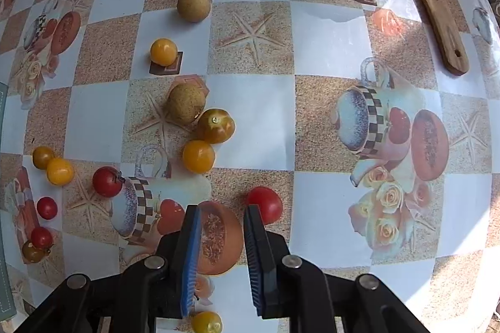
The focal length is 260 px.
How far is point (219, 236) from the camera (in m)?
0.170
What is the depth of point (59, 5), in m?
0.224
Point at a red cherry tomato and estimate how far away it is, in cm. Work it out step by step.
Pixel: (260, 196)
Edge pixels: (253, 188), (279, 219)
Size in the image = √((279 − 253)² + (219 − 188)²) = 40 px
True size ≈ 2.4 cm
Distance from the camera = focal length × true size / size in the image = 260 × 2.4 / 40 = 15.6 cm
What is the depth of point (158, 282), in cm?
7.0
